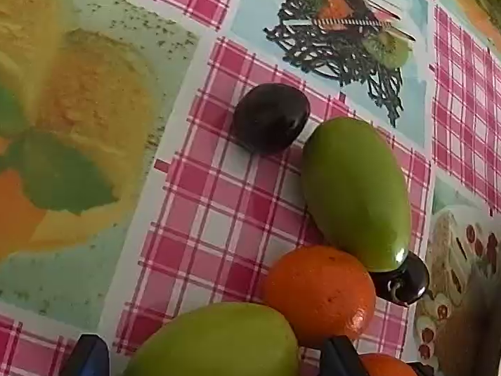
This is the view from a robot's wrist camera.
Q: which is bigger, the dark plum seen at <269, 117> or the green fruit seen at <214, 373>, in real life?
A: green fruit
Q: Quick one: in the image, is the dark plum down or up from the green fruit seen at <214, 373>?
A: up
